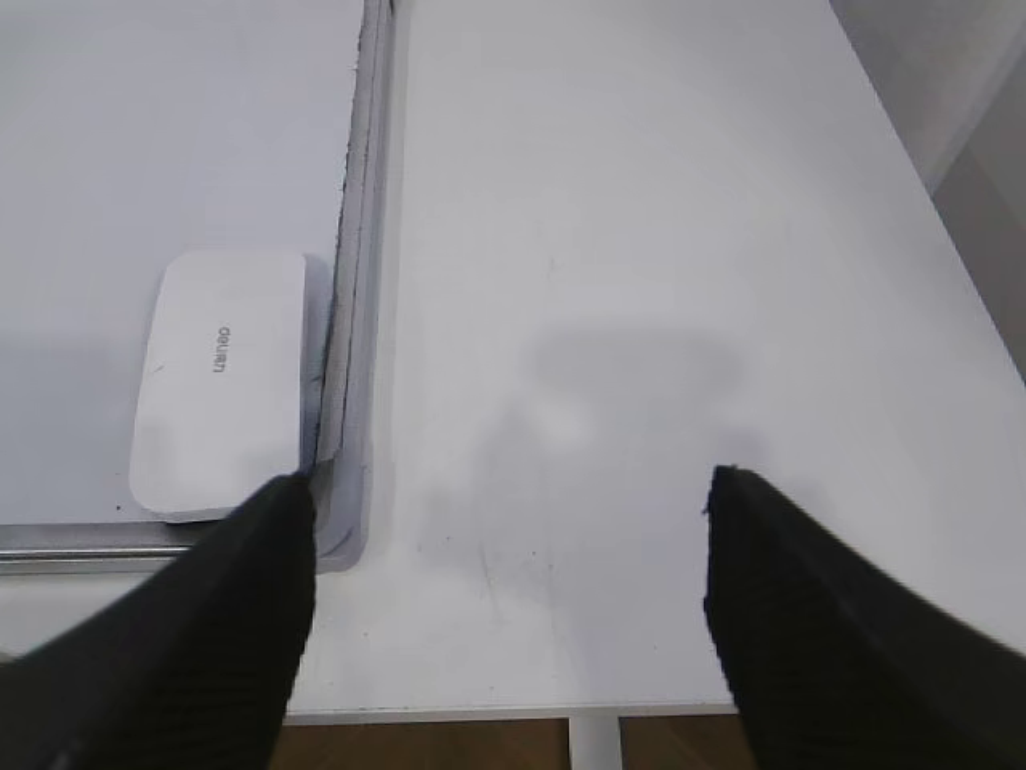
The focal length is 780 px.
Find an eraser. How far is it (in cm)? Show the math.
Position in the image: (222, 380)
Edge pixels: (142, 375), (317, 396)
Size in pixels = √((317 − 142)² + (396 − 375)²) = 176 px
Real size ≈ 6.9 cm
Distance = focal length × real size / size in pixels = 780 × 6.9 / 176 = 30.6 cm
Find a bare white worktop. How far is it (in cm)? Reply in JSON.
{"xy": [640, 241], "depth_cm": 42.7}
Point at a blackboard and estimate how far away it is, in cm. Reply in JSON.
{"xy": [162, 129], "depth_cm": 44.8}
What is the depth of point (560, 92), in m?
0.499
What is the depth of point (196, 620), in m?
0.078
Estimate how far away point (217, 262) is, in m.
0.359
